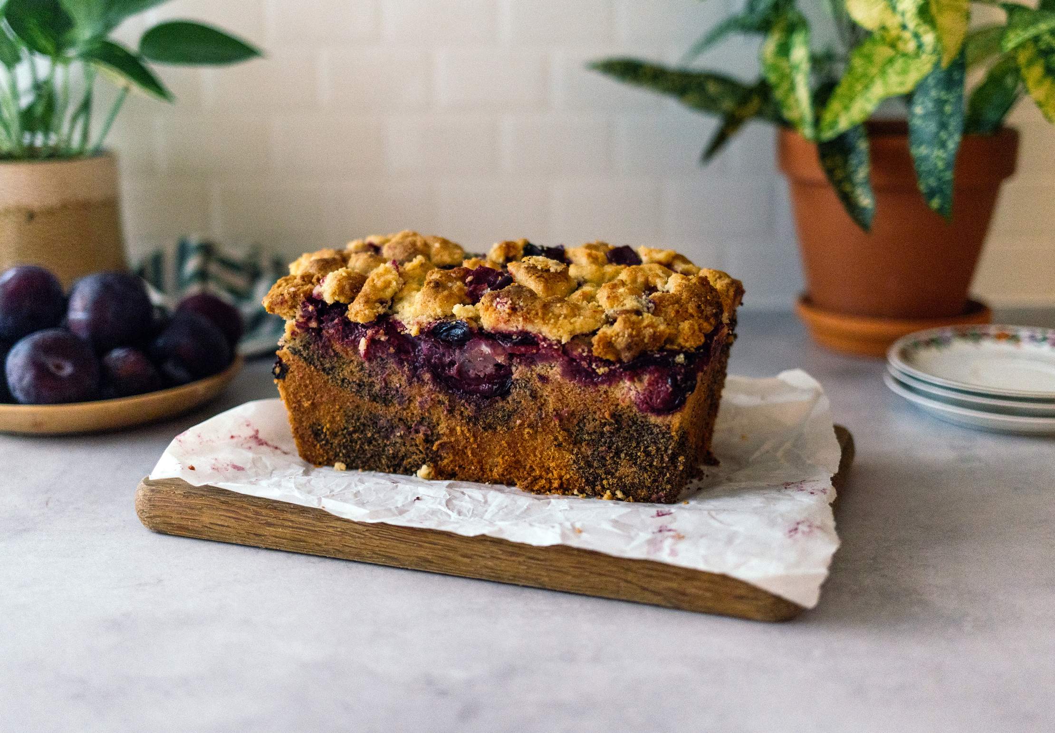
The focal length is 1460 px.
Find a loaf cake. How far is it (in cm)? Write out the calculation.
Location: (504, 362)
Edge pixels: (281, 349), (724, 374)
Apparent size = √((724 - 281)² + (374 - 349)²) = 444 px
Actual size ≈ 22.4 cm
Depth = focal length × actual size / apparent size = 1460 × 22.4 / 444 = 73.7 cm
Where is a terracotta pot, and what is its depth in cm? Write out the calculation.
Location: (899, 230)
Edge pixels: (802, 251), (1013, 171)
Apparent size = √((1013 - 802)² + (251 - 171)²) = 226 px
Actual size ≈ 14.9 cm
Depth = focal length × actual size / apparent size = 1460 × 14.9 / 226 = 96.3 cm
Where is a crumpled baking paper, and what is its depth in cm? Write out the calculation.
Location: (698, 534)
Edge pixels: (150, 476), (830, 502)
Apparent size = √((830 - 150)² + (502 - 476)²) = 680 px
Actual size ≈ 33.5 cm
Depth = focal length × actual size / apparent size = 1460 × 33.5 / 680 = 71.9 cm
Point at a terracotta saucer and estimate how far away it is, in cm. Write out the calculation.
Location: (876, 327)
Edge pixels: (806, 327), (992, 321)
Apparent size = √((992 - 806)² + (327 - 321)²) = 186 px
Actual size ≈ 12.6 cm
Depth = focal length × actual size / apparent size = 1460 × 12.6 / 186 = 98.9 cm
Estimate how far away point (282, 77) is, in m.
1.088
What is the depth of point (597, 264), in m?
0.754
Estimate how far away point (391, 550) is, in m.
0.691
